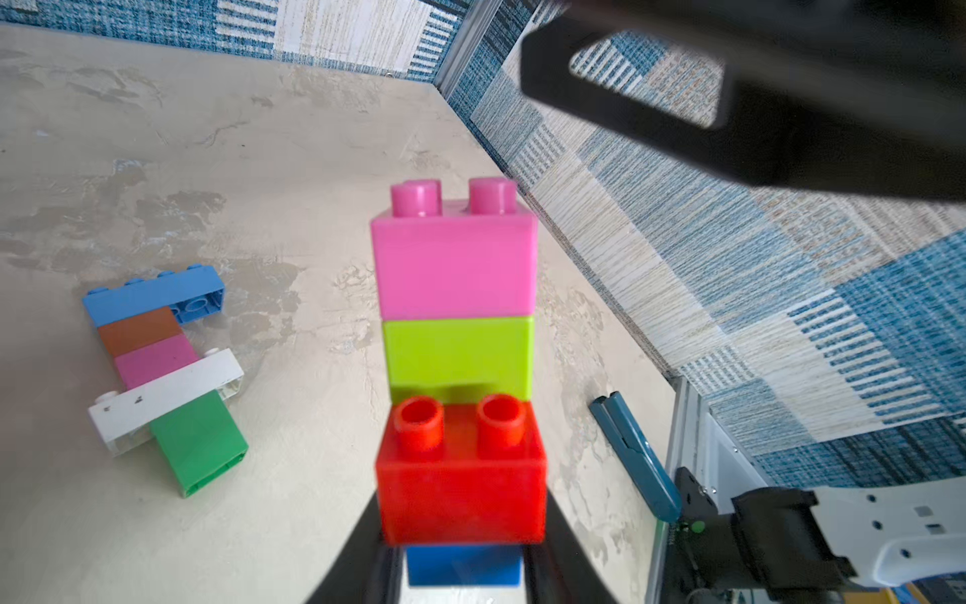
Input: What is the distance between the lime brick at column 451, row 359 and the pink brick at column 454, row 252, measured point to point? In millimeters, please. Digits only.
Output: 21
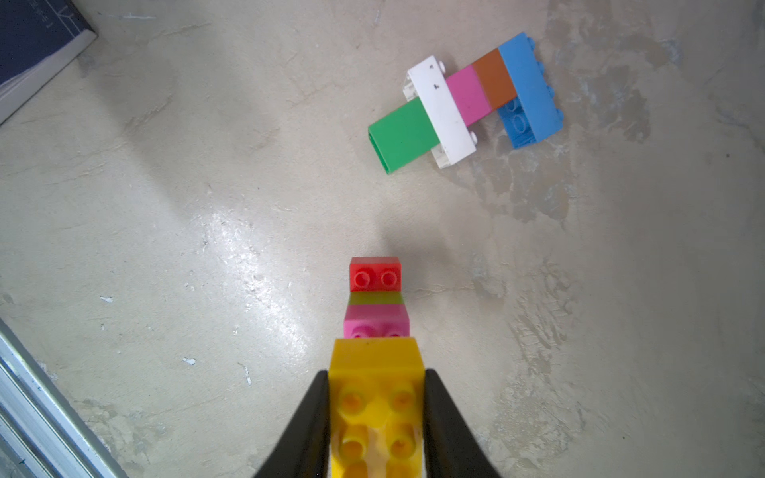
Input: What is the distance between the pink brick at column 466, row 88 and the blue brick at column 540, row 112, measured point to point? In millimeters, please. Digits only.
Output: 53
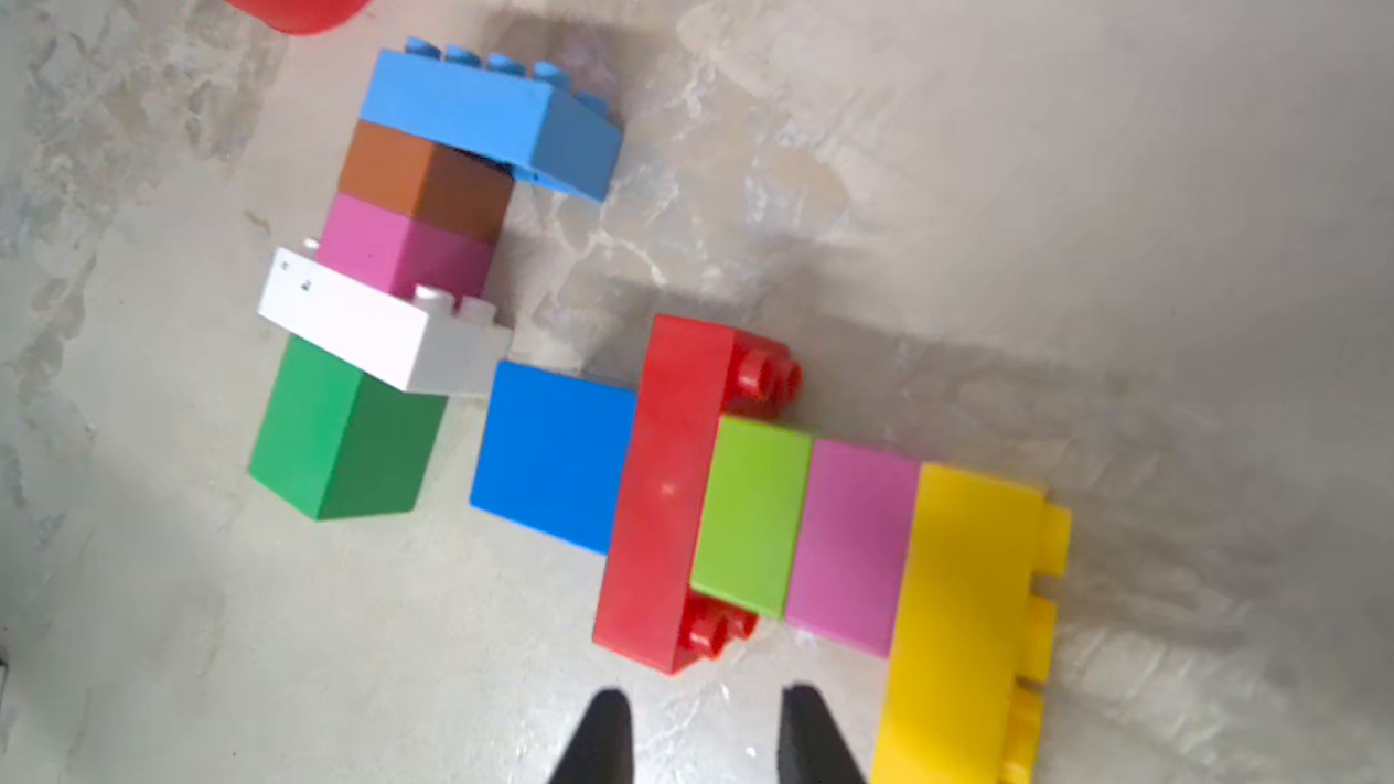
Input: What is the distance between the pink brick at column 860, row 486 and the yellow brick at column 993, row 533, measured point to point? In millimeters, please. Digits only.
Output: 23
